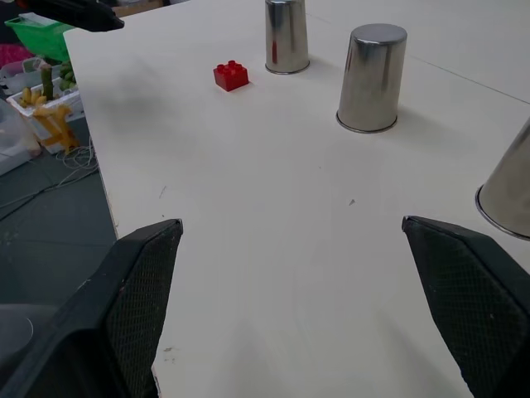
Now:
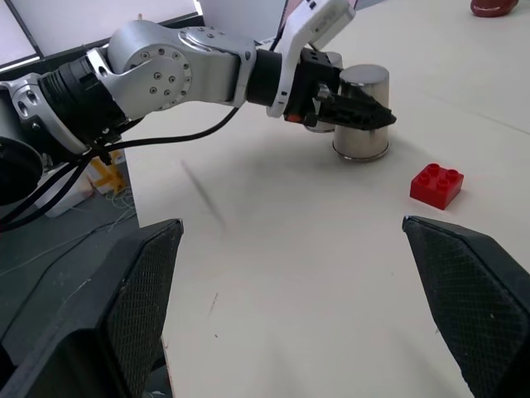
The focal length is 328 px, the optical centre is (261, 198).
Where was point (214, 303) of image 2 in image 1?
[164, 198]
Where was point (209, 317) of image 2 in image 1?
[158, 208]
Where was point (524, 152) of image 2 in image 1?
[445, 85]
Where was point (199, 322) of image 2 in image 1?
[149, 211]
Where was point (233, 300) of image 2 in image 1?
[181, 195]
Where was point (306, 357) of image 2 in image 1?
[245, 231]
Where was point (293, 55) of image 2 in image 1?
out of view
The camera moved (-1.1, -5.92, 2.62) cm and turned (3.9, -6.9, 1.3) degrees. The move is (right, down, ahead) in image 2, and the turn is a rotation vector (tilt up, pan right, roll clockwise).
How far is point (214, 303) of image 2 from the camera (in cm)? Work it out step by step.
Same point in image 1: (164, 198)
Lens distortion: small
With the camera's turn undone = (164, 198) rotated by (-3.9, 6.9, -1.3) degrees = (206, 222)
Parallax in y = 222 - 303 = -81 px
Pixels from centre = 222 - 198 = 24 px
Depth = (focal length × move down - pixels from centre × move ahead) / parallax = (328 × (-5.92) - 24 × 2.62) / (-81) = (-1941.76 - 62.88) / (-81) = -2004.64 / (-81) = 24.7 cm
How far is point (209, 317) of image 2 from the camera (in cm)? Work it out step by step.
Same point in image 1: (158, 208)
Lens distortion: small
With the camera's turn undone = (158, 208) rotated by (-3.9, 6.9, -1.3) degrees = (200, 232)
Parallax in y = 232 - 317 = -85 px
Pixels from centre = 232 - 198 = 34 px
Depth = (focal length × move down - pixels from centre × move ahead) / parallax = (328 × (-5.92) - 34 × 2.62) / (-85) = (-1941.76 - 89.08) / (-85) = -2030.84 / (-85) = 23.9 cm
